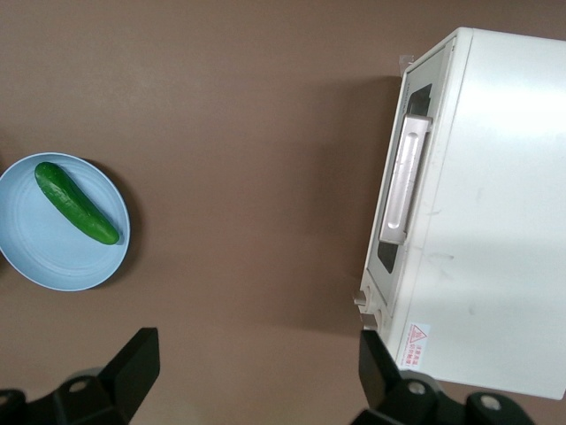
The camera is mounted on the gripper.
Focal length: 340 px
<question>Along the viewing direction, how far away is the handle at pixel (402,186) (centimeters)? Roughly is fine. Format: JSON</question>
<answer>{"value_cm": 35}</answer>
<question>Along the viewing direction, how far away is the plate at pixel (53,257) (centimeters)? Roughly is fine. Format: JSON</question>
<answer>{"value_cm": 57}</answer>
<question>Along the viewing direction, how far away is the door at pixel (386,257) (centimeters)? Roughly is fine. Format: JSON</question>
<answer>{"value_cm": 43}</answer>
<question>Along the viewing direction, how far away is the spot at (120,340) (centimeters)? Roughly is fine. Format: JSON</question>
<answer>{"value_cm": 61}</answer>
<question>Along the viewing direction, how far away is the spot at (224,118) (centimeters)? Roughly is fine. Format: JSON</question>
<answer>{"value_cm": 53}</answer>
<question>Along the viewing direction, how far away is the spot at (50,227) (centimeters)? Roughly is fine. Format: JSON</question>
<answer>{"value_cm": 56}</answer>
